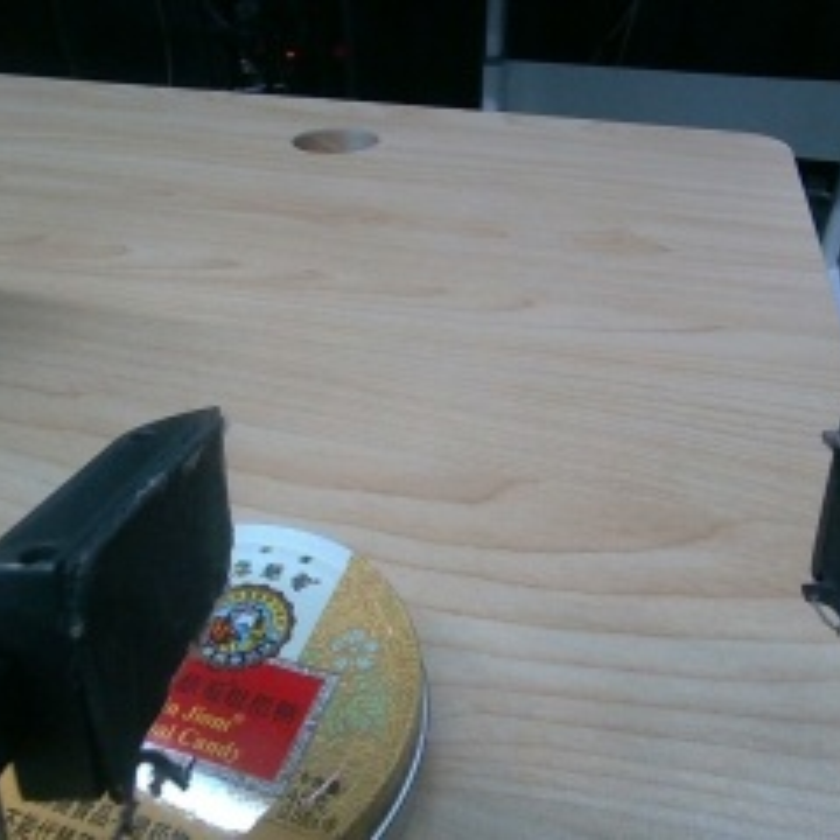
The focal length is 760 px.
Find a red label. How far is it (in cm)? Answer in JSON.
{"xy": [232, 715], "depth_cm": 11.5}
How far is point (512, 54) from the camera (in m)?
1.45
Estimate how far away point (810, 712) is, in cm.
14.2
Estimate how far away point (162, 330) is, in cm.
25.4
